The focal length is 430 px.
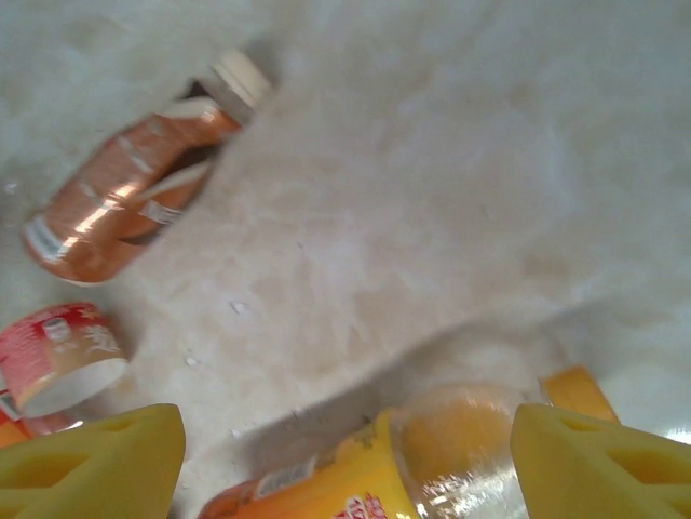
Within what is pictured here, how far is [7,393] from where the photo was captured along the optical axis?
278 mm

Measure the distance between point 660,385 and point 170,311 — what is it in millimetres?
270

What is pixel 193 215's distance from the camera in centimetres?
27.3

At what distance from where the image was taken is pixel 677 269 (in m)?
0.18

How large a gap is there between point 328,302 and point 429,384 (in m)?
0.07

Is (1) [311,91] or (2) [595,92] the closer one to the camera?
(2) [595,92]

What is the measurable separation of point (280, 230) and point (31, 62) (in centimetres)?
26.8

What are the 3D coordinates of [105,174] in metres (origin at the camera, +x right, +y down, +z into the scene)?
(-0.129, -0.048, 0.226)

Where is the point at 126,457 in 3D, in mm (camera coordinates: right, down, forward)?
(-37, 33, 72)

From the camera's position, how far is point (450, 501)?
0.532 feet

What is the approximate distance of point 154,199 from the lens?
0.23 metres

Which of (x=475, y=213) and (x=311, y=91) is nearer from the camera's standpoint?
(x=475, y=213)

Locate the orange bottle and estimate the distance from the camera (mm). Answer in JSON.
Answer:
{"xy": [432, 455], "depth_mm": 174}

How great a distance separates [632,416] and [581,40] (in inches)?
6.75

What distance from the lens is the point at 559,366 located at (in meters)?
0.20

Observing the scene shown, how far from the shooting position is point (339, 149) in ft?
0.78

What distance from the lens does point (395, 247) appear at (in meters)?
0.23
